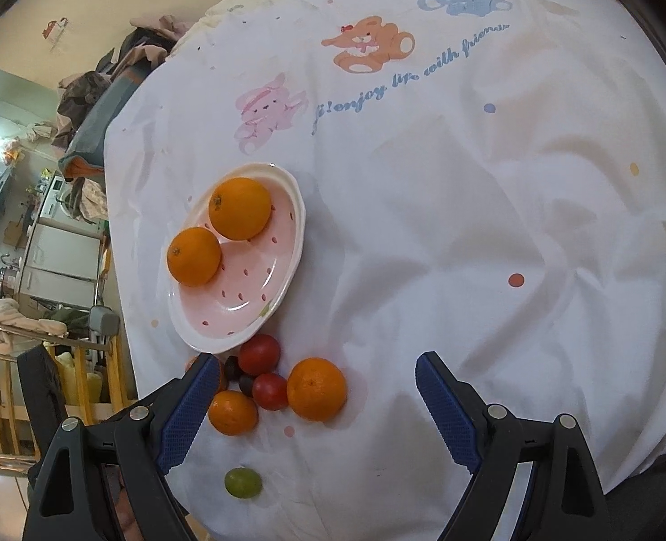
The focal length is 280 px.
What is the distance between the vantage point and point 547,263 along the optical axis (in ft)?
0.430

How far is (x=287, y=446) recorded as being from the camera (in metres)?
0.187

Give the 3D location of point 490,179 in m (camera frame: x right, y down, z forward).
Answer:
(0.108, -0.062, 0.159)

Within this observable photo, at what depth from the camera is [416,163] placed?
19.6cm

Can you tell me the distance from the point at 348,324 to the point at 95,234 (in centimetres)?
290.9

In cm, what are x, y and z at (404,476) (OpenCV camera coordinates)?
(4.6, 12.5, 13.1)

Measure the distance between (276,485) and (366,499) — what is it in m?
0.085

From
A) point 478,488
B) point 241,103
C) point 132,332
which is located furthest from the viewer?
point 241,103

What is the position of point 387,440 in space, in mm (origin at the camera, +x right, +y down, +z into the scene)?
(34, 103, 143)

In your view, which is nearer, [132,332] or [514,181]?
[514,181]

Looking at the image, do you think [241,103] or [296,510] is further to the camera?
[241,103]

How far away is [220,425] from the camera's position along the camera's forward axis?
19.6cm

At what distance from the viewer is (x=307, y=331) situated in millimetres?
210

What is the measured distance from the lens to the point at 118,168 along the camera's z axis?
1.298ft

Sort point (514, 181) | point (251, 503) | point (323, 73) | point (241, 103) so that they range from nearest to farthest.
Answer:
point (514, 181)
point (251, 503)
point (323, 73)
point (241, 103)

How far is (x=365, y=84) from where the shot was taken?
0.792ft

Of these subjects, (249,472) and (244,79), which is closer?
(249,472)

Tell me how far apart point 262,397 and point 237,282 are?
4.74 inches

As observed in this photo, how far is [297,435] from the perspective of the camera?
0.612ft

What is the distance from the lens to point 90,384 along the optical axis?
3.668 ft

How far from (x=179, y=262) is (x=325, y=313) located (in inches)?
6.24

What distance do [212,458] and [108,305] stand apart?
2210mm

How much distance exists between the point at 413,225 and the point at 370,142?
88mm
